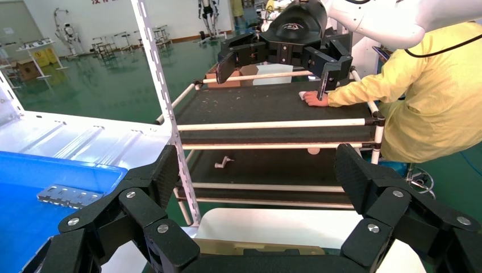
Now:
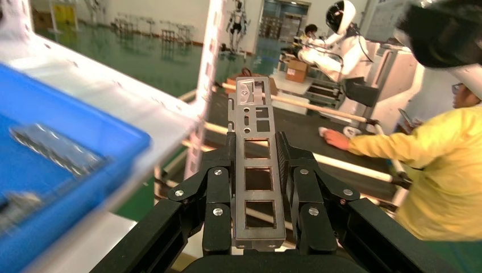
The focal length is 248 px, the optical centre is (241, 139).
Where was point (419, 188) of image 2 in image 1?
[404, 118]
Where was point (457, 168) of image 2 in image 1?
[429, 90]
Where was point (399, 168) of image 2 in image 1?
[374, 109]
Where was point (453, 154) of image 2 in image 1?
[422, 79]
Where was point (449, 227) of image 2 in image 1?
[439, 144]
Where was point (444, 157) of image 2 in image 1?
[415, 83]
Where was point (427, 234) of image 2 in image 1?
[423, 156]
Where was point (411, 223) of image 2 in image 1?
[407, 151]
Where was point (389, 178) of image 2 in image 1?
[363, 121]
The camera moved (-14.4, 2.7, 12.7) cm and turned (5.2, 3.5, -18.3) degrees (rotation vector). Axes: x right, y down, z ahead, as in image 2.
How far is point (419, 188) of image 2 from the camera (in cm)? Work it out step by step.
Same point in image 1: (404, 118)
Lens distortion: small
Without the rotation = (404, 118) rotated by (-5.2, -3.5, 18.3) degrees = (379, 189)
Shift in x = 379 - 419 = -40 px
Pixels from centre = 379 - 241 = 138 px
Depth = (focal length * move right - pixels from centre * move ahead) / shift = (248 * (-14.4) - 138 * 12.7) / (-40) = (-3571.2 - 1752.6) / (-40) = -5323.8 / (-40) = 133.1 cm
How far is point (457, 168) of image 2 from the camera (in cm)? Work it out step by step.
Same point in image 1: (429, 90)
Lens distortion: small
Without the rotation = (429, 90) rotated by (-5.2, -3.5, 18.3) degrees = (408, 170)
Shift in x = 408 - 457 = -49 px
Pixels from centre = 408 - 241 = 167 px
Depth = (focal length * move right - pixels from centre * move ahead) / shift = (248 * (-14.4) - 167 * 12.7) / (-49) = (-3571.2 - 2120.9) / (-49) = -5692.1 / (-49) = 116.2 cm
